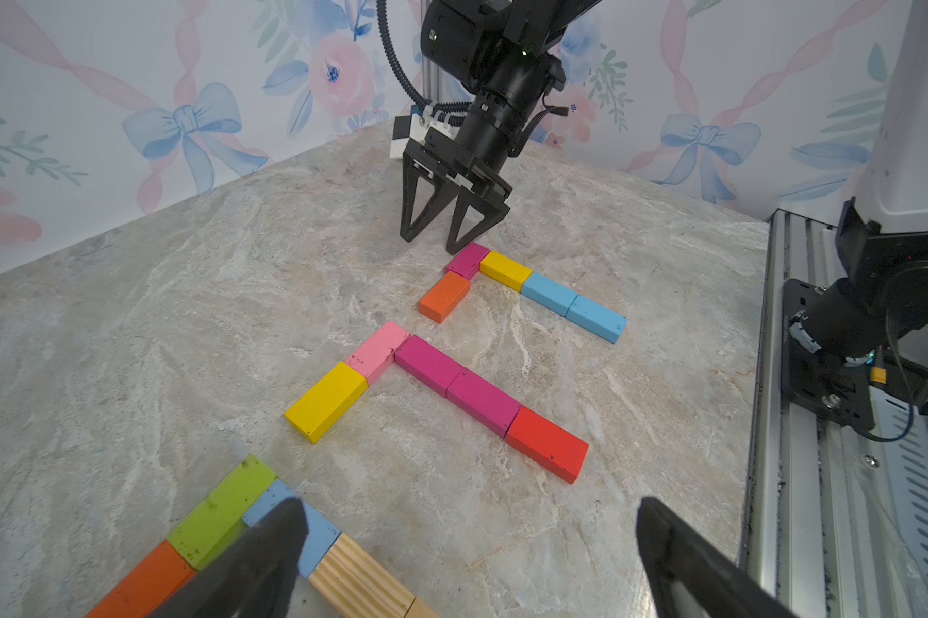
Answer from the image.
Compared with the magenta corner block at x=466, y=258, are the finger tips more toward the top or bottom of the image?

bottom

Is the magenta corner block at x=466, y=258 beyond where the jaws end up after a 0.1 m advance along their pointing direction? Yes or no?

yes

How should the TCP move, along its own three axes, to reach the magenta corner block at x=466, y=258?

left: 0.007 m, then down: 0.045 m, then forward: 0.337 m

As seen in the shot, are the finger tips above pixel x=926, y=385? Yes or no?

no

